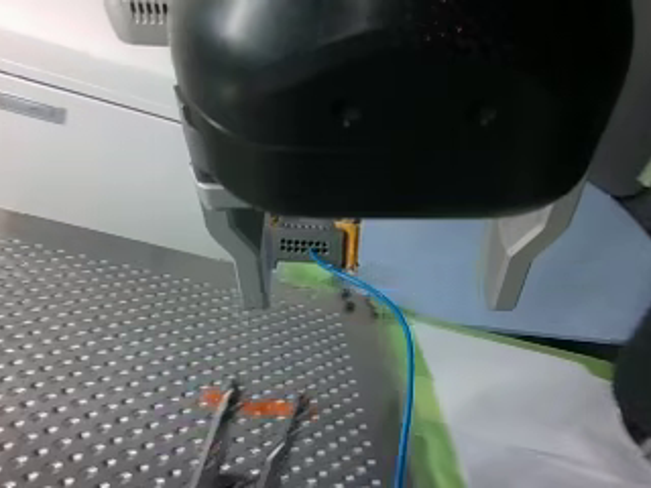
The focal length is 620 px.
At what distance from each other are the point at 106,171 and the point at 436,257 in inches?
23.90

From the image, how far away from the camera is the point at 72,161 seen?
108.5 cm

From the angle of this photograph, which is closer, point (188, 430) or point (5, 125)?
point (188, 430)

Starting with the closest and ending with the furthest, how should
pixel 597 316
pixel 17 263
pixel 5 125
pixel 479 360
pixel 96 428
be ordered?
pixel 96 428 → pixel 17 263 → pixel 479 360 → pixel 597 316 → pixel 5 125

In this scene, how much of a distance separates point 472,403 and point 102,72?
2.890ft

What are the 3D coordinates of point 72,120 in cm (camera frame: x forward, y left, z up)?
(105.9, 42.7, 20.7)

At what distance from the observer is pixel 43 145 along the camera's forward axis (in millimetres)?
1066

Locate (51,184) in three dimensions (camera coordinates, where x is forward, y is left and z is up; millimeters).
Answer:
(1095, 478, 105)

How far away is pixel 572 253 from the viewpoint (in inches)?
37.63

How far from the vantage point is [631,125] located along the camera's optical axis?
1.135m

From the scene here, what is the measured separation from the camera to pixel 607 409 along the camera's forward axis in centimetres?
69.8

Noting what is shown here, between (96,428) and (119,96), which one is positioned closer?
(96,428)

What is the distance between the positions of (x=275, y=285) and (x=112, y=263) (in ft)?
0.559

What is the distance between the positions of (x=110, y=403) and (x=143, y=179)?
0.747 metres

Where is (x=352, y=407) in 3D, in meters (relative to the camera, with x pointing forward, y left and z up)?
(0.512, -0.023, -0.137)

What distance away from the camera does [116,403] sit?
429 millimetres

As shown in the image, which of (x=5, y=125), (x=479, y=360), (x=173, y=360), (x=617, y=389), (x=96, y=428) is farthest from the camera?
(x=5, y=125)

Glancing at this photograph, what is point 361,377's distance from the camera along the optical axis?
558mm

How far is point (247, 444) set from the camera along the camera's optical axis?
1.417 ft

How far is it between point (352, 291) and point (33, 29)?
2.650ft

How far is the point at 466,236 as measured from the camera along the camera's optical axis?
3.060 feet

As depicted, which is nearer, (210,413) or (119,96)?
(210,413)

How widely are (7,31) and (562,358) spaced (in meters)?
1.072
